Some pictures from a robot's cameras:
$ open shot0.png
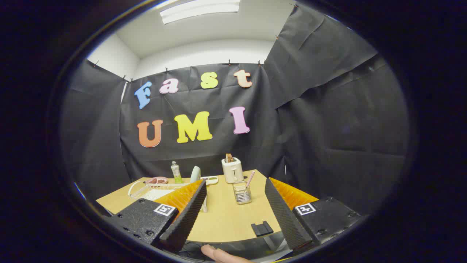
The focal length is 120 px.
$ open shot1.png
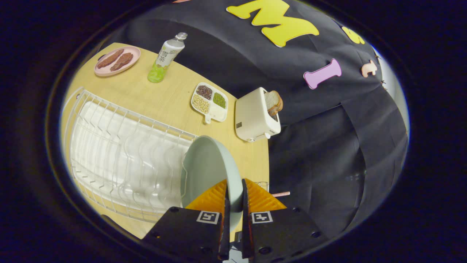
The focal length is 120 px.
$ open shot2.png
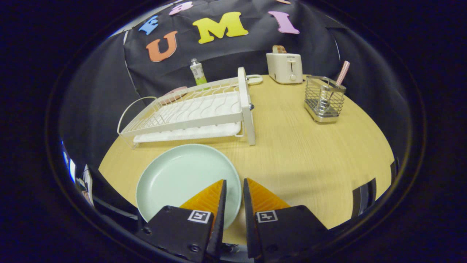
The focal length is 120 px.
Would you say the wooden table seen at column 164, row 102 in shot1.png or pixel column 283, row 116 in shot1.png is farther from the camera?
pixel column 283, row 116 in shot1.png
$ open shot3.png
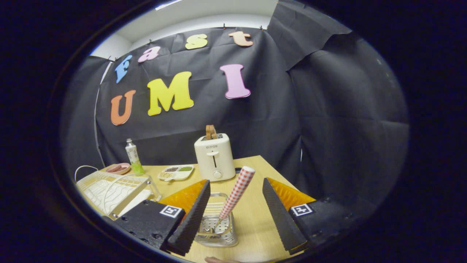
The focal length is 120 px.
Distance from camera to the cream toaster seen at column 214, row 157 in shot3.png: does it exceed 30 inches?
no
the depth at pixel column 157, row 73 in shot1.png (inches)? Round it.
approx. 10 inches
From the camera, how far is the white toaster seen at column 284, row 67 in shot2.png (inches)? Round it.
approx. 15 inches
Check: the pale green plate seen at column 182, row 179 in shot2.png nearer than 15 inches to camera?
yes
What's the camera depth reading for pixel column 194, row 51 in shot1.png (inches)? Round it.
approx. 15 inches
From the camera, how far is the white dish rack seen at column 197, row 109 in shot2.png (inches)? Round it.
approx. 14 inches
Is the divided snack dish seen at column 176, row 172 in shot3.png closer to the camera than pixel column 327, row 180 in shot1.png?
yes
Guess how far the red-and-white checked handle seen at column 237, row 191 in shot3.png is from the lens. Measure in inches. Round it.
approx. 4 inches
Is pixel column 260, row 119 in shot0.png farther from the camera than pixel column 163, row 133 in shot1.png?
yes
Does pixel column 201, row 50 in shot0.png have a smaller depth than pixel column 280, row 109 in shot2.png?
no
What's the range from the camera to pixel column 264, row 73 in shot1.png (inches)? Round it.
approx. 21 inches
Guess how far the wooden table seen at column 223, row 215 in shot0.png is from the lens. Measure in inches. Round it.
approx. 14 inches
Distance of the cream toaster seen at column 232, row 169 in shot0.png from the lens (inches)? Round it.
approx. 29 inches
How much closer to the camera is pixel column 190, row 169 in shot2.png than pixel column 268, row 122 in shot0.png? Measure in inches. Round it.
38 inches
